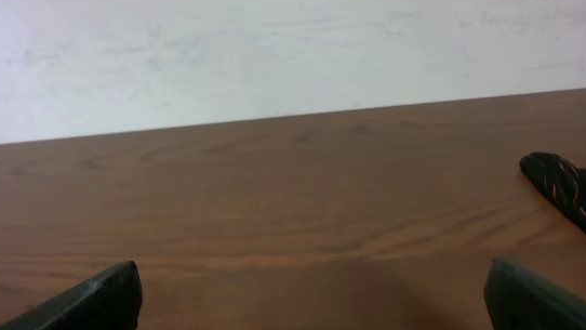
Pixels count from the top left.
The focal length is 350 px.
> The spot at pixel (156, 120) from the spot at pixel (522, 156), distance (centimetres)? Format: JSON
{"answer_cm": 57.2}
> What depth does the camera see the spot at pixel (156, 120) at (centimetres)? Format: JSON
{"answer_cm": 62.5}
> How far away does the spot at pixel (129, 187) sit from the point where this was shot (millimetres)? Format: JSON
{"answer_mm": 476}
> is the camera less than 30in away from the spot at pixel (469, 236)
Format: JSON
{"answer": true}
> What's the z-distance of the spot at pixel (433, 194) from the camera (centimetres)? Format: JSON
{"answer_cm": 39.3}
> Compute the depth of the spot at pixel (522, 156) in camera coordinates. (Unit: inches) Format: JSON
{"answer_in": 17.2}
